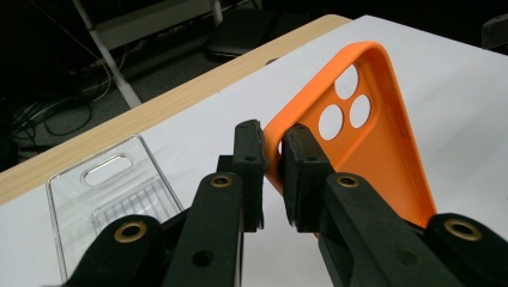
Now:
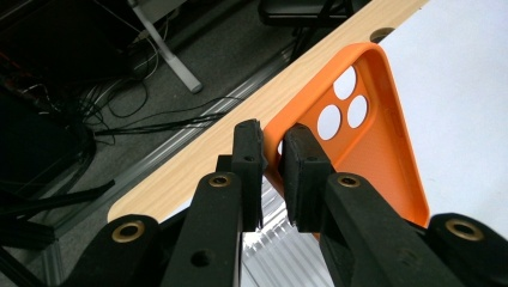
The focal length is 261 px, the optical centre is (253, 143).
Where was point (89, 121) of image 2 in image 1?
[18, 135]
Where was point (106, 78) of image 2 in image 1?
[49, 95]
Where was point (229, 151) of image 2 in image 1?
[114, 142]
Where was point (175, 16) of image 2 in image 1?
[137, 49]
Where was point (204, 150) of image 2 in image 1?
[91, 140]
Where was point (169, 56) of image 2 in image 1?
[122, 83]
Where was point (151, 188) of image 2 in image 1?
[23, 171]
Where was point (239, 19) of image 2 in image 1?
[196, 60]
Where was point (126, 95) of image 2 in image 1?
[68, 114]
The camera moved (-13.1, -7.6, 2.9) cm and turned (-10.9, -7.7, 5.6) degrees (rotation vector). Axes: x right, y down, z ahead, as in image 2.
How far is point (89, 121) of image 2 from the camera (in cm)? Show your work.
In image 1: (18, 135)
Lens distortion: small
Without the rotation = (18, 135) rotated by (10.9, 7.7, -5.6) degrees = (70, 107)
Shift in x = 70 - 89 = -19 px
Pixels from centre = 70 - 253 = -183 px
Depth = (focal length × move right - pixels from centre × move ahead) / shift = (261 × (-13.1) - (-183) × 2.9) / (-19) = (-3419.1 - (-530.7)) / (-19) = -2888.4 / (-19) = 152.0 cm
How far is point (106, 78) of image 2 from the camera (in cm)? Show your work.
In image 1: (49, 95)
Lens distortion: small
Without the rotation = (49, 95) rotated by (10.9, 7.7, -5.6) degrees = (87, 66)
Shift in x = 87 - 106 = -19 px
Pixels from centre = 87 - 253 = -166 px
Depth = (focal length × move right - pixels from centre × move ahead) / shift = (261 × (-13.1) - (-166) × 2.9) / (-19) = (-3419.1 - (-481.4)) / (-19) = -2937.7 / (-19) = 154.6 cm
